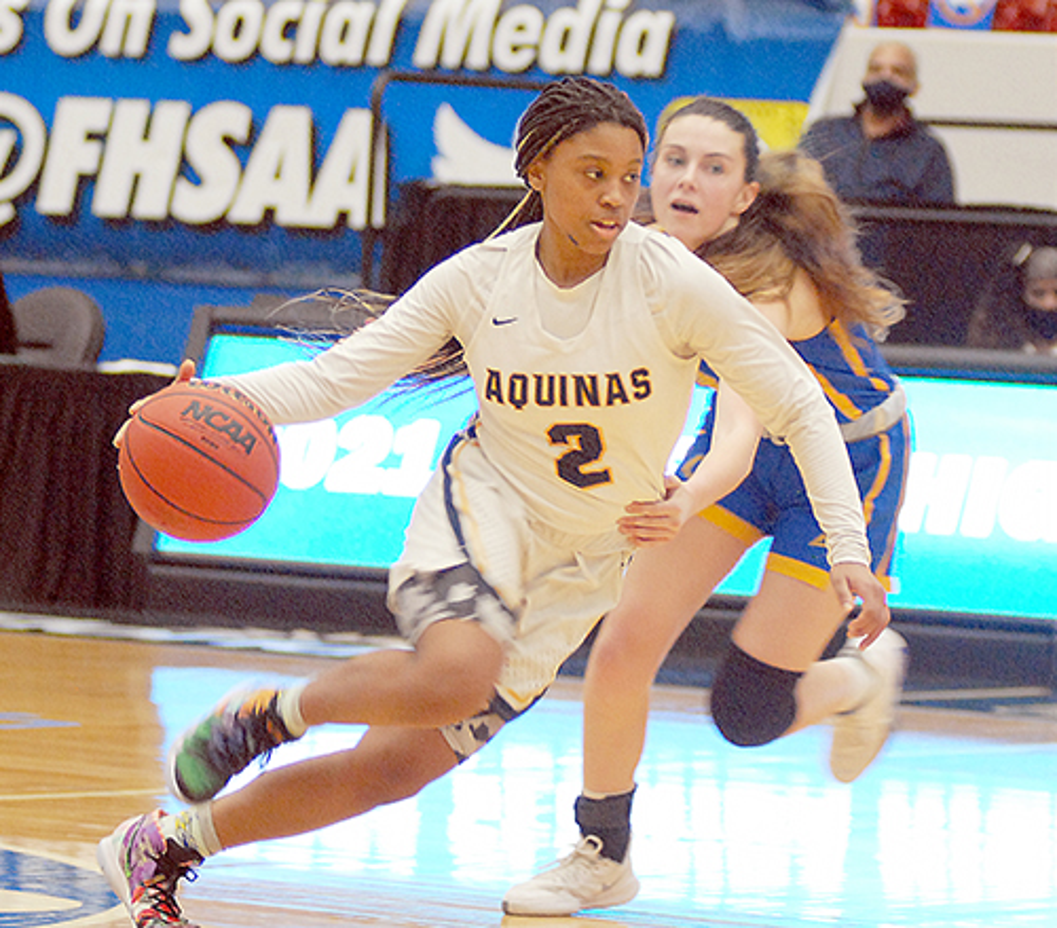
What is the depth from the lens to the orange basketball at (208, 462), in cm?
585.9
